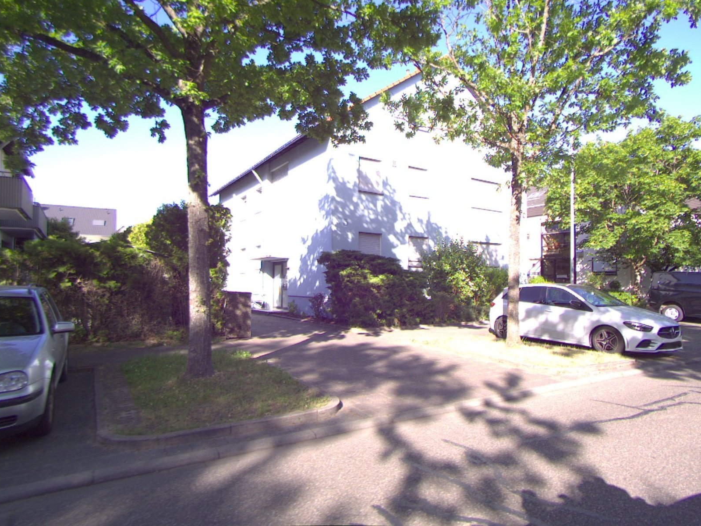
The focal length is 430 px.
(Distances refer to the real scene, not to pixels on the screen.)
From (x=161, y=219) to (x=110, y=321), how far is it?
2.70 meters

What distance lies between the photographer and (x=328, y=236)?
50.7ft

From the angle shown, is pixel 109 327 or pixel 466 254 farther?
pixel 466 254

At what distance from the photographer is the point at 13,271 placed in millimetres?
8238

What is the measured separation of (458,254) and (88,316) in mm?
12336

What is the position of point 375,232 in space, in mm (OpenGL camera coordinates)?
(948, 1110, -16642)

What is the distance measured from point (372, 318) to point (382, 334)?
5.12ft

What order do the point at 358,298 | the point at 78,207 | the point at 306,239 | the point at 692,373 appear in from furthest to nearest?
the point at 78,207
the point at 306,239
the point at 358,298
the point at 692,373

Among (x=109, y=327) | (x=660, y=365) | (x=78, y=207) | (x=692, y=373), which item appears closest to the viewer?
(x=692, y=373)

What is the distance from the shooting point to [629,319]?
9231mm

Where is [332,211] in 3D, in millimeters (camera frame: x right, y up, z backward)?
(-669, 1781, -15545)

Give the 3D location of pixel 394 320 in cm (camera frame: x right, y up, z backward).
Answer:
(134, -170, -1334)

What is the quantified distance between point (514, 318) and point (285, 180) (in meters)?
12.3

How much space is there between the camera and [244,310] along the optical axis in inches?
425

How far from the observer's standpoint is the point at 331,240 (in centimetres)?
1554

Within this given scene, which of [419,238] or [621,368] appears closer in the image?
[621,368]

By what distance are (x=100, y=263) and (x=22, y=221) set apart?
12766 millimetres

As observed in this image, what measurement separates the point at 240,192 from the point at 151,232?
39.3 ft

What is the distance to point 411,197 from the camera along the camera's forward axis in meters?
17.6

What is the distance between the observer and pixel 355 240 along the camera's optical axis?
52.9ft

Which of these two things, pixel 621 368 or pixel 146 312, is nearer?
pixel 621 368

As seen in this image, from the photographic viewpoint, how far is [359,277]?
12735 mm

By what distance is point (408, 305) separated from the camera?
13.5m
